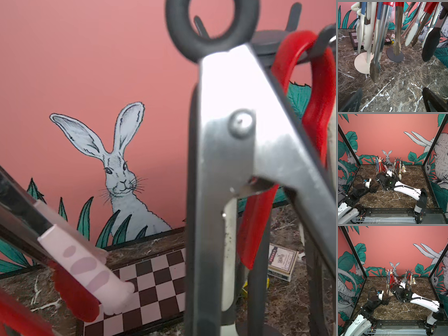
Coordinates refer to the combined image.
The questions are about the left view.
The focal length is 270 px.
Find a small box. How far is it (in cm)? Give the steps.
Pixel: (281, 263)
Edge pixels: (276, 277), (284, 248)
Apparent size = √((284 - 276)² + (277 - 248)²) = 30 px
True size ≈ 6.1 cm
Distance from the camera = focal length × true size / apparent size = 270 × 6.1 / 30 = 54.9 cm
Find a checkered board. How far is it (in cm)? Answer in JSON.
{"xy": [144, 291], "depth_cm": 48.9}
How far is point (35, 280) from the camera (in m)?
0.580
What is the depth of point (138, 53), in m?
0.468
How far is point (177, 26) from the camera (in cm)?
6.2
